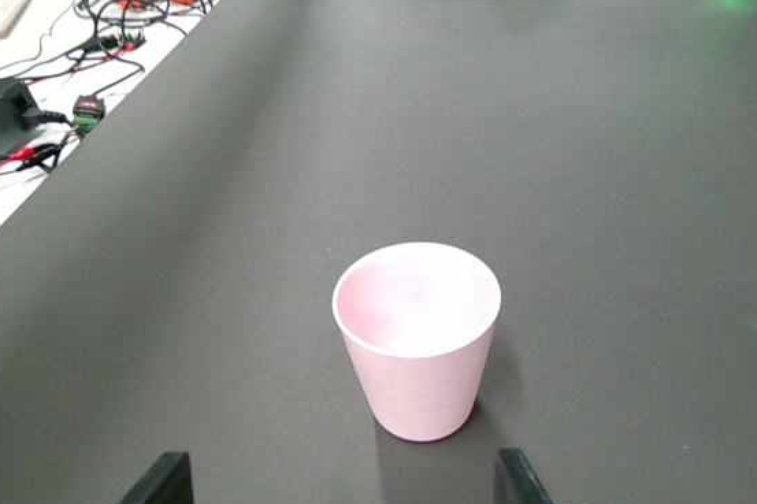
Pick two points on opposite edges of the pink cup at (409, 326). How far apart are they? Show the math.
Actual size ≈ 9.7 cm
Edges: (384, 426), (431, 243)
Size in the image = sqrt((431 - 384)^2 + (426 - 243)^2) = 189 px
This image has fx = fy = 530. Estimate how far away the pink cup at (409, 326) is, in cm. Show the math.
Distance from the camera = focal length * actual size / size in the image = 530 * 9.7 / 189 = 27.2 cm
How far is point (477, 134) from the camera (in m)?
0.526
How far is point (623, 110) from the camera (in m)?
0.538
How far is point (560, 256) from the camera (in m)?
0.377
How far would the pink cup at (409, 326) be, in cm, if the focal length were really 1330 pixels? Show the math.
Distance from the camera = focal length * actual size / size in the image = 1330 * 9.7 / 189 = 68.3 cm
